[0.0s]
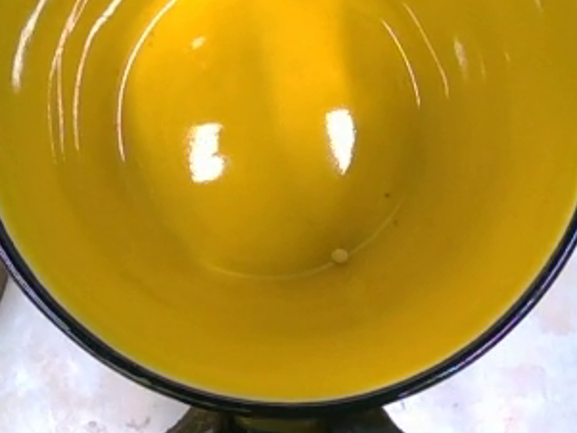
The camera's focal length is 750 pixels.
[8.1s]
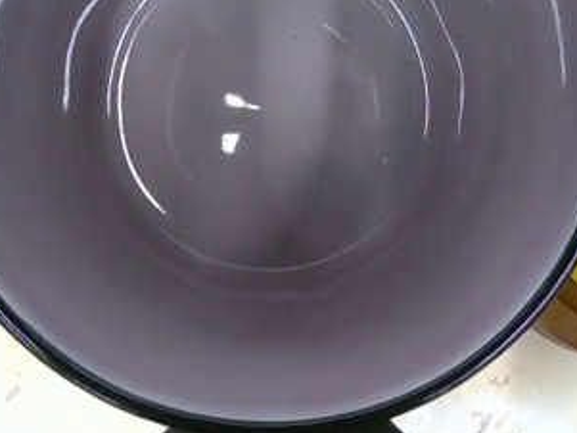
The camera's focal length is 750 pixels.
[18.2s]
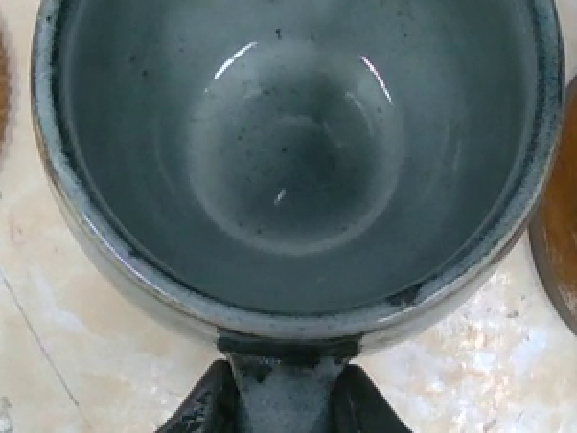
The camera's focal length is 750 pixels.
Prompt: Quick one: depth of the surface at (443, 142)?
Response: 13.9 cm

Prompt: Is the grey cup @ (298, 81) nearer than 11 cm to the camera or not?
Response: No

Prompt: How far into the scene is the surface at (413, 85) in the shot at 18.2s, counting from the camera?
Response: 14.2 cm

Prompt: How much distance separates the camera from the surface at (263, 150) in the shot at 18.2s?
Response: 14.5 cm

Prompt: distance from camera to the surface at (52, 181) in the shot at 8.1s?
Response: 11.3 cm

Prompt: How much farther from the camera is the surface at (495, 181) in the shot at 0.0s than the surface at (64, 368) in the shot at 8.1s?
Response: 2.6 cm

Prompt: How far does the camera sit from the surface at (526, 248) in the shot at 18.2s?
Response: 21.3 cm

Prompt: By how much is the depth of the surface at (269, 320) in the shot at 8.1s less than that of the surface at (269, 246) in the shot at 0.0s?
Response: 2.2 cm

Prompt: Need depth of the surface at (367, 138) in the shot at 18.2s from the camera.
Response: 14.6 cm

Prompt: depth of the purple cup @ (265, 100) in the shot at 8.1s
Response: 12.8 cm

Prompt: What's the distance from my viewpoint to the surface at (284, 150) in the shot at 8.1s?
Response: 12.9 cm

